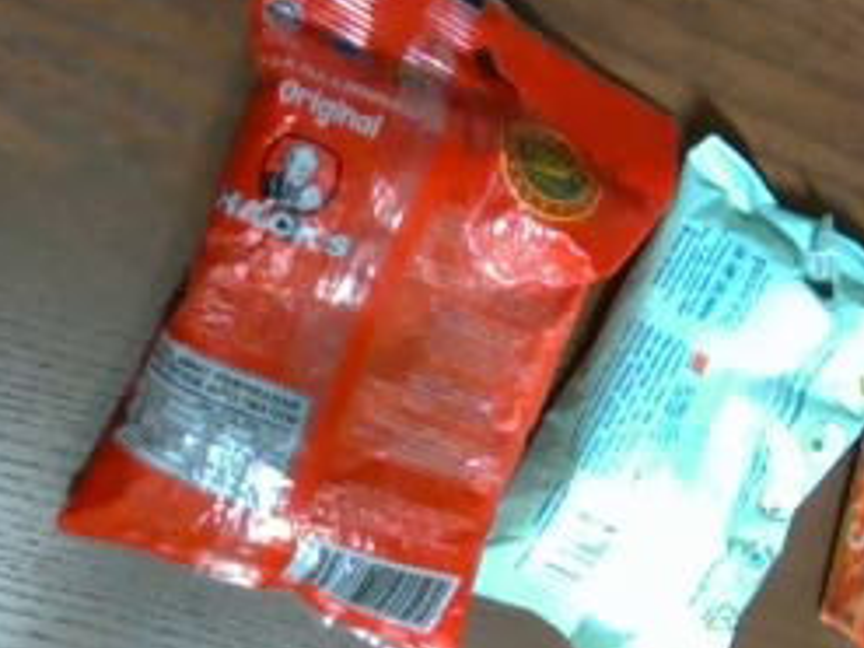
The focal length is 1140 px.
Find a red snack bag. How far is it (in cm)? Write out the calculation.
Pixel: (452, 169)
Edge pixels: (270, 588), (498, 0)
Size in the image = √((498 - 270)² + (588 - 0)²) = 631 px
True size ≈ 15.2 cm
Depth = focal length · true size / size in the image = 1140 · 15.2 / 631 = 27.5 cm
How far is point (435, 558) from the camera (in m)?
0.281
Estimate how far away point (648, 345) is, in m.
0.282
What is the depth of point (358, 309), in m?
0.266
